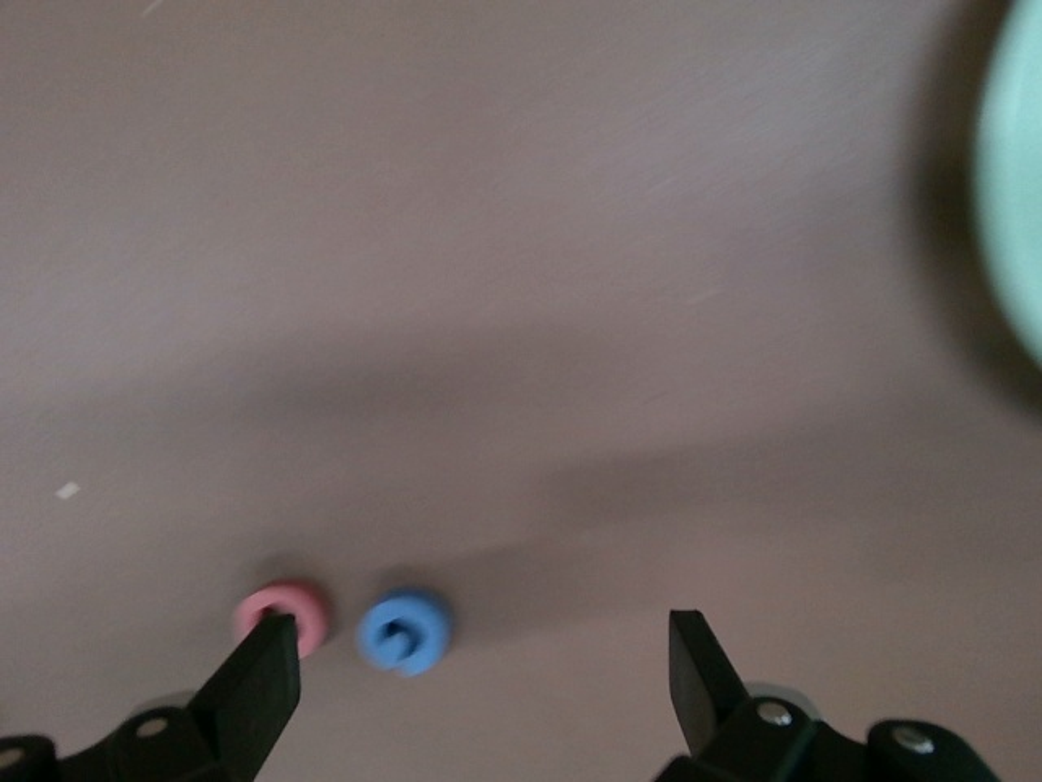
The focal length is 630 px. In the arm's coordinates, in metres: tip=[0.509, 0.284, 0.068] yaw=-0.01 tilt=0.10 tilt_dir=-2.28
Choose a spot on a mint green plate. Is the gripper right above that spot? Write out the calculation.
Mint green plate: at (1006, 178)
Where the gripper would land: (506, 517)
Offset right in the picture ≈ 0.158 m
Offset up in the picture ≈ 0.117 m
Picture right, in the arm's axes = (cos(yaw), sin(yaw)) = (cos(-0.01), sin(-0.01)) = (1.000, -0.010)
Picture up, in the arm's axes = (-sin(yaw), cos(yaw)) = (0.010, 1.000)
Move = offset right · picture right + offset up · picture up = 0.158 · (1.000, -0.010) + 0.117 · (0.010, 1.000) = (0.159, 0.115) m
Goal = tip + move = (0.509, 0.284) + (0.159, 0.115) = (0.668, 0.399) m
Distance to move = √(0.159² + 0.115²) = 0.196 m
Lined up (within 0.02 m)? 0.196 ≥ 0.02, so no
